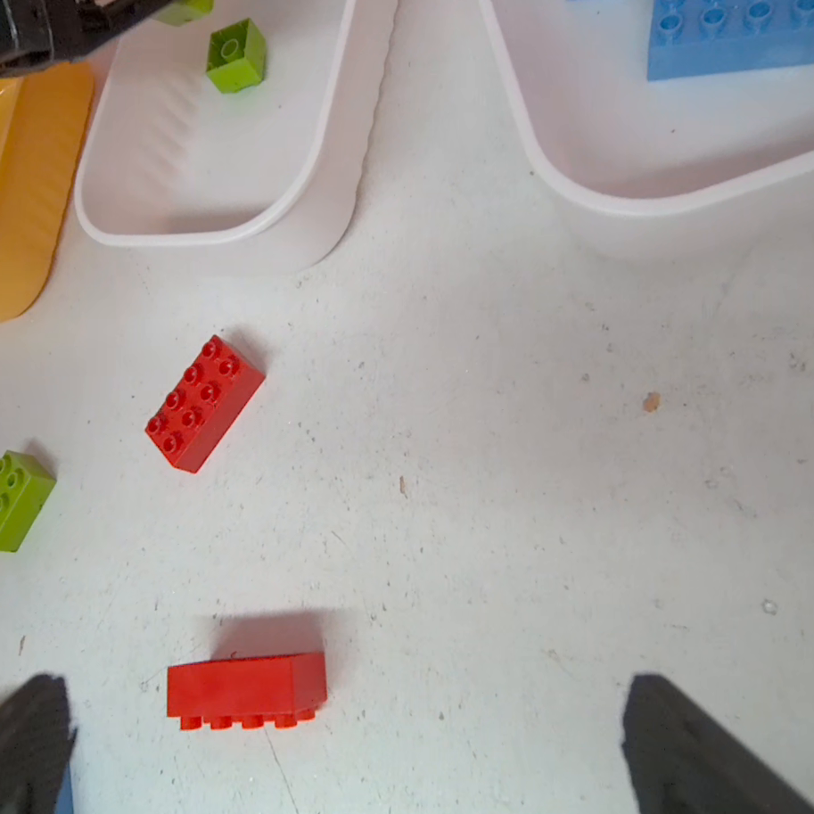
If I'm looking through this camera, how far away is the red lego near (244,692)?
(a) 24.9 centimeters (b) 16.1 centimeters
(a) 24.9 centimeters
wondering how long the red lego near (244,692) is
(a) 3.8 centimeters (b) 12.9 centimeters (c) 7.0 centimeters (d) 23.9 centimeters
(c) 7.0 centimeters
